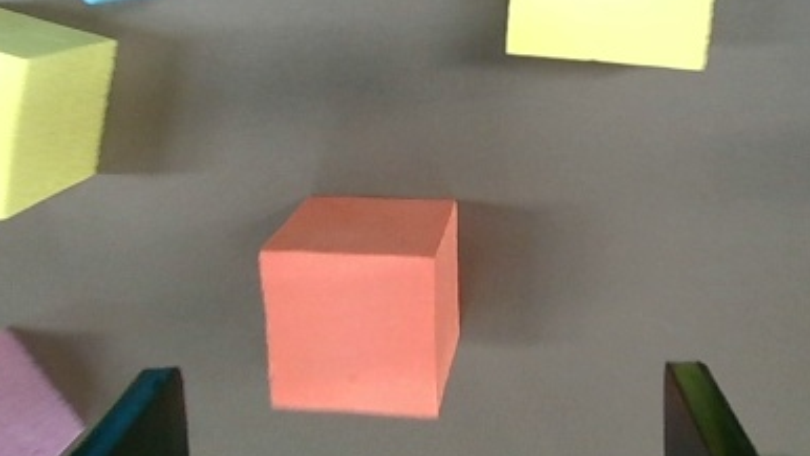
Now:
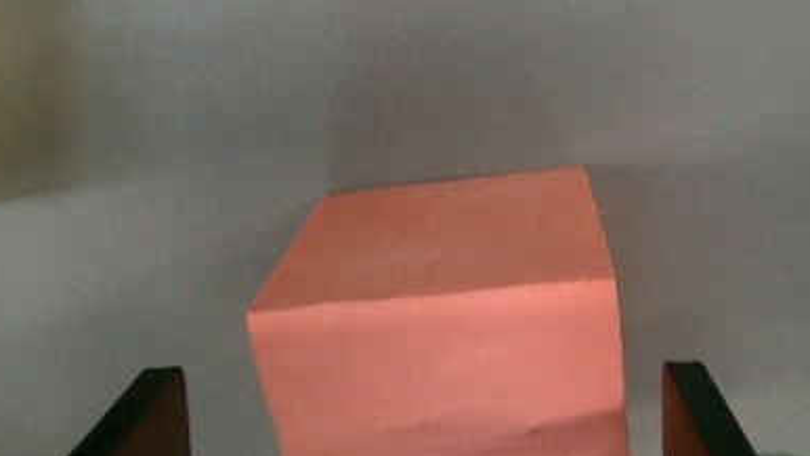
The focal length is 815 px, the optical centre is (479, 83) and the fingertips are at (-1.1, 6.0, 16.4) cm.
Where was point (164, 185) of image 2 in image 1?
[220, 178]
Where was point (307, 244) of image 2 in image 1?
[296, 220]
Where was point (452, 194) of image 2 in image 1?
[378, 205]
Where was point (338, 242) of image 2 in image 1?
[311, 223]
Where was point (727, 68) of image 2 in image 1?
[535, 157]
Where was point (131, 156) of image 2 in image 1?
[204, 159]
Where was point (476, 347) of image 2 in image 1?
[368, 283]
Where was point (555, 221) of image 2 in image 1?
[423, 226]
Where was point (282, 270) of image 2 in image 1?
[281, 231]
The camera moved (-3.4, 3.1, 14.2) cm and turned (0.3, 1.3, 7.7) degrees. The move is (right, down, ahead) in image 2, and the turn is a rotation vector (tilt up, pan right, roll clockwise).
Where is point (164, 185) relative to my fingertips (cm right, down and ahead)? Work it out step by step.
In image 1: (220, 178)
Lens distortion: small
With the camera's turn undone = (220, 178) rotated by (-0.3, -1.3, -7.7) degrees = (215, 218)
Shift in x = 215 − 164 = 51 px
Pixels from centre = 215 − 479 = -264 px
Depth = (focal length × move right − pixels from centre × move ahead) ÷ shift = (815 × (-3.4) − (-264) × 14.2) ÷ 51 = (-2771 − (-3748.8)) ÷ 51 = 977.8 ÷ 51 = 19.2 cm
Right of the camera = (x − centre x) × depth ÷ focal length = (164 − 479) × 19.2 ÷ 815 = -7.4 cm
Down from the camera = (y − centre y) × depth ÷ focal length = (185 − 83) × 19.2 ÷ 815 = 2.4 cm
From the fingertips = (right, down, depth) − fingertips = (-7.4, 2.4, 19.2) − (-1.1, 6.0, 16.4) = (-6.3, -3.6, 2.8) cm
Between the fingers? no
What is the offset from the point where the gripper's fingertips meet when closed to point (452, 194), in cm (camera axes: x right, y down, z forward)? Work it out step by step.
In image 1: (378, 205)
Lens distortion: small
With the camera's turn undone = (378, 205) rotated by (-0.3, -1.3, -7.7) degrees = (377, 223)
Shift in x = 377 − 452 = -75 px
Pixels from centre = 377 − 479 = -102 px
Depth = (focal length × move right − pixels from centre × move ahead) ÷ shift = (815 × (-3.4) − (-102) × 14.2) ÷ (-75) = (-2771 − (-1448.4)) ÷ (-75) = -1322.6 ÷ (-75) = 17.6 cm
Right of the camera = (x − centre x) × depth ÷ focal length = (452 − 479) × 17.6 ÷ 815 = -0.6 cm
Down from the camera = (y − centre y) × depth ÷ focal length = (194 − 83) × 17.6 ÷ 815 = 2.4 cm
From the fingertips = (right, down, depth) − fingertips = (-0.6, 2.4, 17.6) − (-1.1, 6.0, 16.4) = (0.5, -3.6, 1.2) cm
Between the fingers? no
